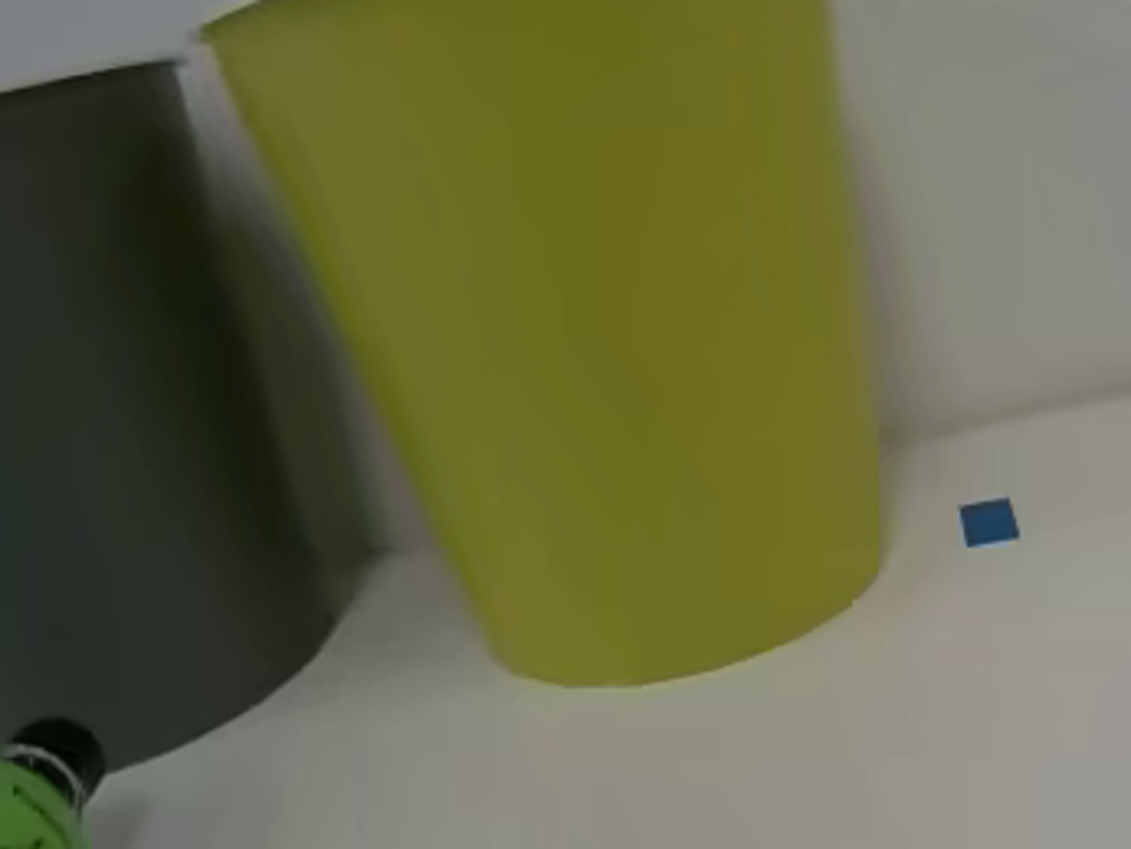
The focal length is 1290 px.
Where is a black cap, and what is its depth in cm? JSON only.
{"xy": [70, 749], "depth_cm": 39.3}
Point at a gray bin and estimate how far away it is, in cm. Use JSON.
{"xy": [77, 440], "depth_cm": 42.5}
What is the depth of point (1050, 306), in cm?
54.2
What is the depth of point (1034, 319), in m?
0.545
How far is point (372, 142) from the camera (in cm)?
34.8
